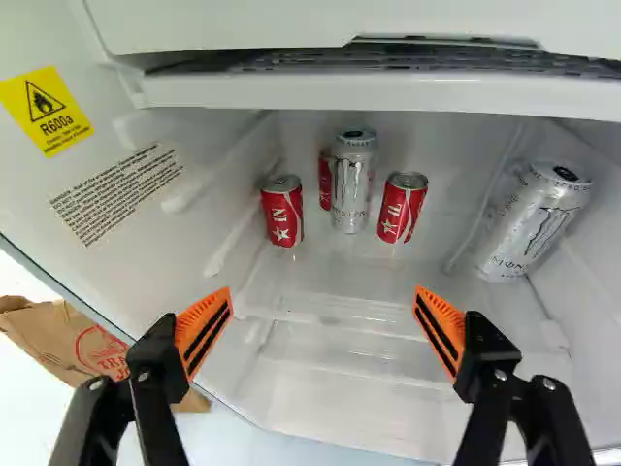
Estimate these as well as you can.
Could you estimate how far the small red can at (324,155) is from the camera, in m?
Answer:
Approximately 0.375 metres
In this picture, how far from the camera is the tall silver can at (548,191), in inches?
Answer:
Approximately 8.7 inches
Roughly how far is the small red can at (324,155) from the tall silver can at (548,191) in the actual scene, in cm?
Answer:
Approximately 28.0 centimetres
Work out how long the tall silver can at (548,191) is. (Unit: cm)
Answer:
Approximately 15.3 centimetres
